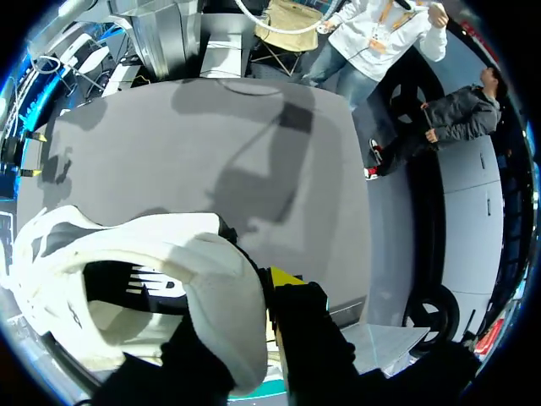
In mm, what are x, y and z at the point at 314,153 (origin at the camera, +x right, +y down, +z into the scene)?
(144, -145, 502)

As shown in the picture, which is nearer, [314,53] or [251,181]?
[251,181]

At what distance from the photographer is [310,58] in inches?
58.06

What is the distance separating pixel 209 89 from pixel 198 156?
23.6 centimetres

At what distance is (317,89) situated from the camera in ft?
1.81

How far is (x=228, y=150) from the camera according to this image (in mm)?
447

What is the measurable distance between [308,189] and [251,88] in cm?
36.6

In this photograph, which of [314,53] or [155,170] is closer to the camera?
[155,170]

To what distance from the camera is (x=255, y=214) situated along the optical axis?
1.449ft

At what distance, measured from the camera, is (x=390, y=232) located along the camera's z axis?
1518 mm

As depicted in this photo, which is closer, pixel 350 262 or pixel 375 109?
pixel 350 262

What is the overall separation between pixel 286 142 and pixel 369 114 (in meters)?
1.91

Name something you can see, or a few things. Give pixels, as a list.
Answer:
- sneaker (170, 280)

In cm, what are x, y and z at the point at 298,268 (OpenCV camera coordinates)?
(8.9, 17.5, 44.7)

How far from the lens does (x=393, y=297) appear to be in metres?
1.45

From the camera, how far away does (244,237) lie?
0.43 metres

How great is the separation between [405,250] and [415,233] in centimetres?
32.3

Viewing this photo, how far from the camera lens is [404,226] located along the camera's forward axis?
1.58 meters
